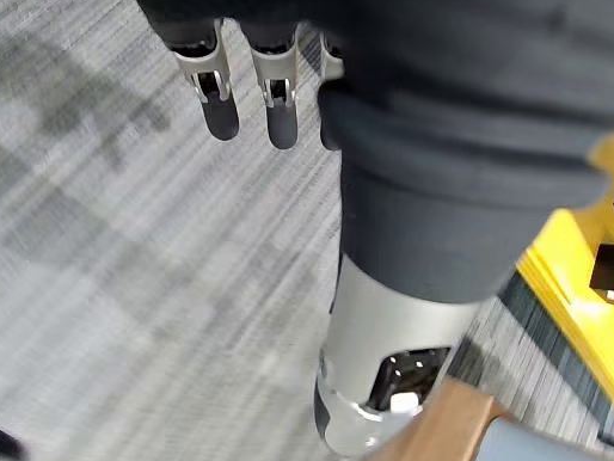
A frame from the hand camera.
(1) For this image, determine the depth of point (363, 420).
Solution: 0.105 meters
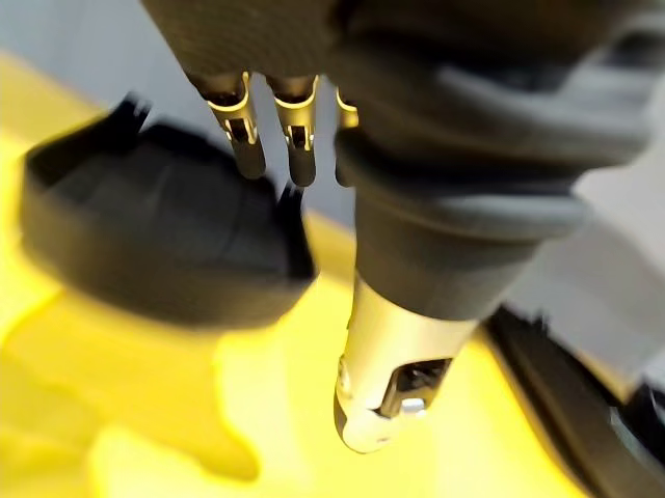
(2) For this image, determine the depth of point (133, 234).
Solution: 0.142 meters
